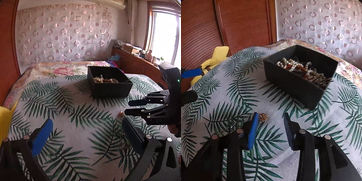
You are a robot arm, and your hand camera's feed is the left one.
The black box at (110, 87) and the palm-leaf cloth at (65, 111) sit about 14.1 cm from each other.
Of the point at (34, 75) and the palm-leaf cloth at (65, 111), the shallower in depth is the palm-leaf cloth at (65, 111).
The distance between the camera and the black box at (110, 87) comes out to 24.3 cm.
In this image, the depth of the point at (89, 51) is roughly 202.0 cm.
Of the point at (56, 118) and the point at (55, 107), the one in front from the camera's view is the point at (56, 118).
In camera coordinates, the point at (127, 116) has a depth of 21.6 cm.
